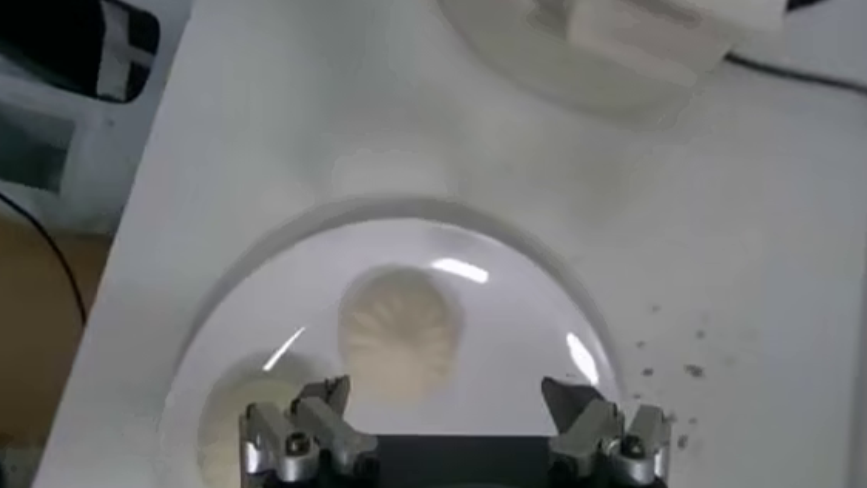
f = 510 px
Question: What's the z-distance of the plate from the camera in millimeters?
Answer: 369 mm.

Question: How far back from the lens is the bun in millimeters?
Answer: Maybe 364 mm.

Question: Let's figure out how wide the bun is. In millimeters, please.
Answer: 86 mm

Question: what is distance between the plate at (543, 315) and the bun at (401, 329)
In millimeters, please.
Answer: Just about 104 mm.

